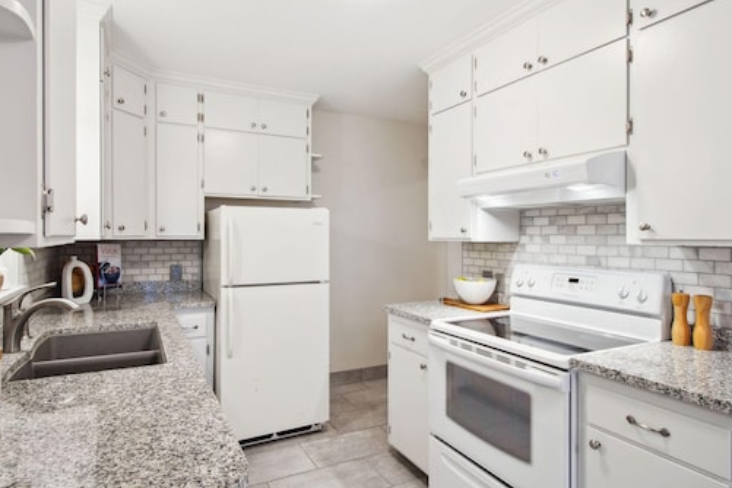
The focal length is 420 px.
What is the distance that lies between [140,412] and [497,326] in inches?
64.6

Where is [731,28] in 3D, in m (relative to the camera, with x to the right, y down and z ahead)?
(1.20, -0.72, 1.46)

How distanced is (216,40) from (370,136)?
74.1 inches

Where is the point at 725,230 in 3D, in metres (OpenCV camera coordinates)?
(1.21, -0.05, 1.52)

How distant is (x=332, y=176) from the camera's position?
3.78 meters

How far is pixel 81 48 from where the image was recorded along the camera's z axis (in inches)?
75.8

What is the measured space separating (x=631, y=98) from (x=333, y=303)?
2.71 meters

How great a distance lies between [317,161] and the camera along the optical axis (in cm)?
371

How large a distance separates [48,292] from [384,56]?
269 cm

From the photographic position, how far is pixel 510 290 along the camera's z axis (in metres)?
2.56

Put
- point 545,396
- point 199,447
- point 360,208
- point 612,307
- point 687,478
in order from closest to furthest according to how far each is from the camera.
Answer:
point 199,447 → point 687,478 → point 545,396 → point 612,307 → point 360,208

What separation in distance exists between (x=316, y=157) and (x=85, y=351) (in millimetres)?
2239

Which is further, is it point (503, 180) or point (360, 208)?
point (360, 208)

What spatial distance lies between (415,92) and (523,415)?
8.06ft

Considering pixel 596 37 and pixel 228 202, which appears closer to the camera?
pixel 596 37

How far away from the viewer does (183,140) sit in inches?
113

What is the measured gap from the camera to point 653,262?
199cm

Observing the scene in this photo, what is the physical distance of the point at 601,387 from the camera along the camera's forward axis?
1.50m

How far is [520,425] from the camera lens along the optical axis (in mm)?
1718

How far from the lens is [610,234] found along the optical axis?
215 cm

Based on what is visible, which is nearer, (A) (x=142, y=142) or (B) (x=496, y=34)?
(B) (x=496, y=34)

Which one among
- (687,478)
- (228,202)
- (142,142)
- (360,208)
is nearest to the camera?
(687,478)

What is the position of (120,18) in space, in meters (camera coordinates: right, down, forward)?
(-1.28, -1.17, 2.04)
